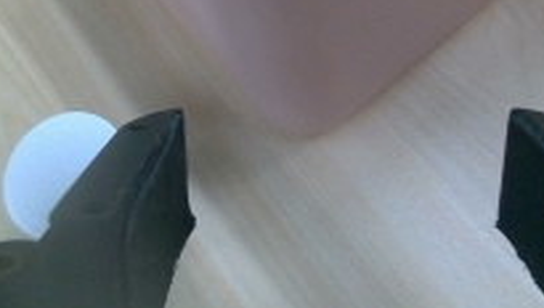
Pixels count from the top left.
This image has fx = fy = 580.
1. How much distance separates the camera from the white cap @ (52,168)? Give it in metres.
approx. 0.177 metres
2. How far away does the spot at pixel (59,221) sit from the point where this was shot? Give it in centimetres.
approx. 7.3 centimetres
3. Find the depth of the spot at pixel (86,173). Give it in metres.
approx. 0.083 metres
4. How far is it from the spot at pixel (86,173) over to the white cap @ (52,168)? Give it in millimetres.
approx. 102 millimetres
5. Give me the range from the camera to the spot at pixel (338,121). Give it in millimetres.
approx. 212 millimetres
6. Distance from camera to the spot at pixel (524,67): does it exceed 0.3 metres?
no
